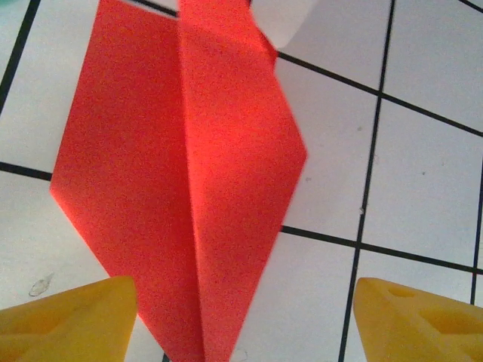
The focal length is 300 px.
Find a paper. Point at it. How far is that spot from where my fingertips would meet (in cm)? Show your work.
Where the fingertips would meet: pixel (244, 291), depth ≈ 9.4 cm
Paper: pixel (182, 157), depth ≈ 15.3 cm
Forward = object depth − fingertip depth = 15.3 − 9.4 = 5.9 cm
Right of the fingertips ≈ -3.1 cm
Down from the fingertips ≈ -4.7 cm
Distance = √(forward² + right² + down²) = √(5.9² + (-3.1)² + (-4.7)²) = 8.2 cm
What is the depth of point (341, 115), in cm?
18.6
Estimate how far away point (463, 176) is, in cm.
21.3
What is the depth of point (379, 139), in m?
0.19
